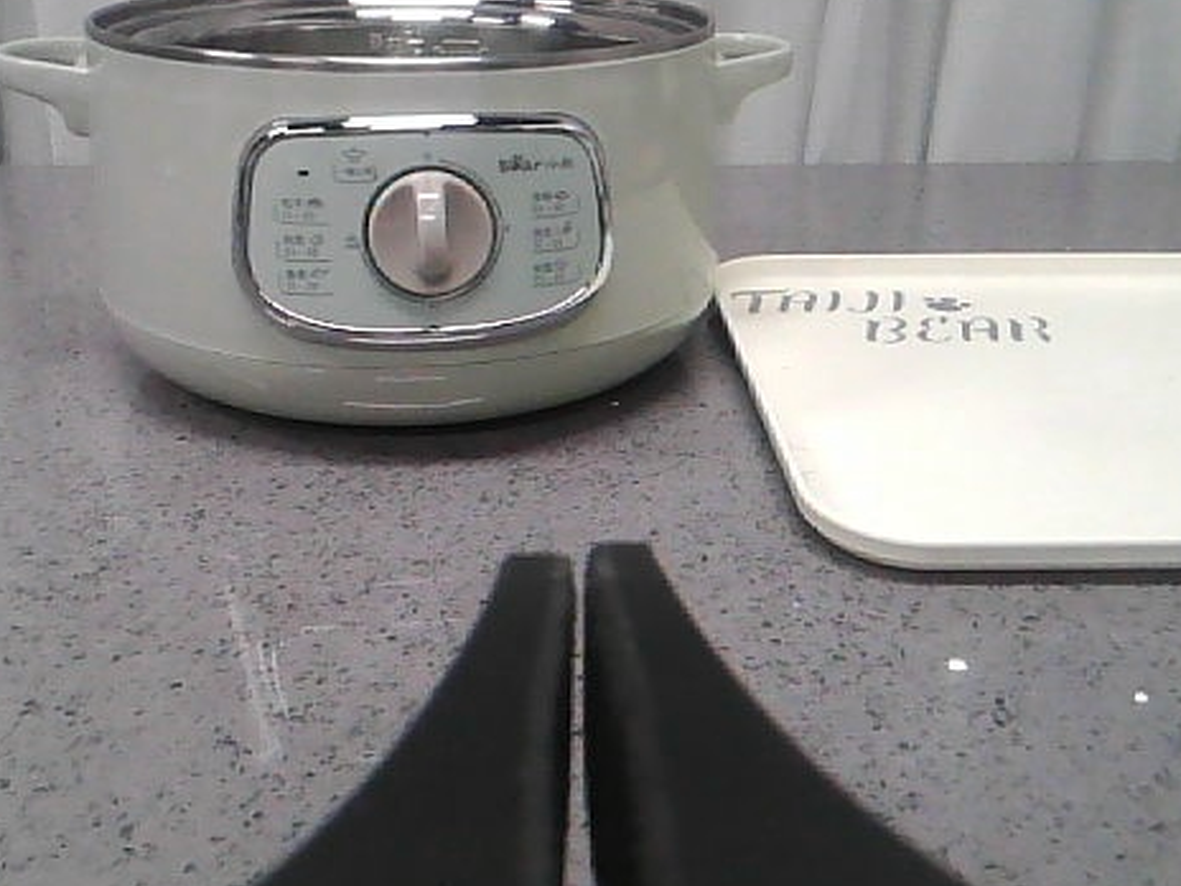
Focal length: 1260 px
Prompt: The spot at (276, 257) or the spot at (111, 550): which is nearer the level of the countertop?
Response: The spot at (111, 550) is lower.

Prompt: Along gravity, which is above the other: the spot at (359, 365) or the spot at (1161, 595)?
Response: The spot at (359, 365) is higher.

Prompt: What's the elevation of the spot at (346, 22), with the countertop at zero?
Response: It's 4.8in up.

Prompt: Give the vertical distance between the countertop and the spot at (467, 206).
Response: It's 3.7in up.

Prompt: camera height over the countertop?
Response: The camera is at 7.8in.

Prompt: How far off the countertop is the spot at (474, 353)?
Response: Its height is 1.7in.

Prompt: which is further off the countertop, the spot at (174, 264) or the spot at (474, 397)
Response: The spot at (174, 264) is higher.

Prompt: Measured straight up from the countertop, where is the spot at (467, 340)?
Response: It's 1.9in up.

